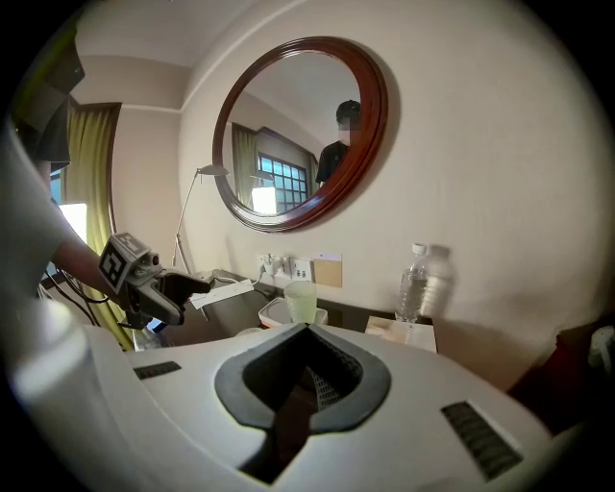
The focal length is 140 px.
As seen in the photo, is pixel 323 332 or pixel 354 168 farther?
pixel 354 168

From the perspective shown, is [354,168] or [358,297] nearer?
[354,168]

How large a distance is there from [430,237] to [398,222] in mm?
89

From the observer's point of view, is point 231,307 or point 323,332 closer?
point 323,332

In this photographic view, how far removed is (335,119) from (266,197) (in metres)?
0.346

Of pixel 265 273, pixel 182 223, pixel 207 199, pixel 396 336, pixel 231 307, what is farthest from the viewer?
pixel 182 223

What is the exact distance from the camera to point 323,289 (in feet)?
1.627

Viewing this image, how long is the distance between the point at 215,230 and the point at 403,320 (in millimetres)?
989

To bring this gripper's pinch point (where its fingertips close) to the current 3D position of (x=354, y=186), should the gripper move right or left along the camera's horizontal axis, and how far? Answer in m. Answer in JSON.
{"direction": "right", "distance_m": 0.122}

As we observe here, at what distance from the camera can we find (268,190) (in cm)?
50.1

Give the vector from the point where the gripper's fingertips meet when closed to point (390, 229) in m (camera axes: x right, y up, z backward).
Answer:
(0.215, 0.104, -0.235)

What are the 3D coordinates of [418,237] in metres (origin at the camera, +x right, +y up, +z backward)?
(0.271, 0.028, -0.310)

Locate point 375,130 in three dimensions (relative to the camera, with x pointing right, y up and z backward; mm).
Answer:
(156, 283, -269)

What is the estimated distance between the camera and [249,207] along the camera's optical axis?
0.572 meters

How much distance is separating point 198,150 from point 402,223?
3.988 feet

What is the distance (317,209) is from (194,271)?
141.5 centimetres

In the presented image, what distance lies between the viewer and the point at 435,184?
25.8 cm

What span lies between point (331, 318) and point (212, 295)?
51.2 centimetres

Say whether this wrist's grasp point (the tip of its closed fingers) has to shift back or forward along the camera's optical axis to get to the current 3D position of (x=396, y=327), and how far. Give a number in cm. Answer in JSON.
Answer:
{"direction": "forward", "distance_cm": 20.1}

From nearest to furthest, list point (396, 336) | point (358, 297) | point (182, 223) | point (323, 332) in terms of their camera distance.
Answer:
1. point (323, 332)
2. point (396, 336)
3. point (358, 297)
4. point (182, 223)

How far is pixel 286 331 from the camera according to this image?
0.311ft

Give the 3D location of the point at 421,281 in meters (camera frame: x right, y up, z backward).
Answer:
(0.259, -0.074, -0.283)

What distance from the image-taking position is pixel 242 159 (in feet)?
1.754

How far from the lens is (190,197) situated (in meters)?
0.904

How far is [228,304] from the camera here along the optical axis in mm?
500

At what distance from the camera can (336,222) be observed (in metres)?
0.411

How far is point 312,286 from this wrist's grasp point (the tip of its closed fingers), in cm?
24.8
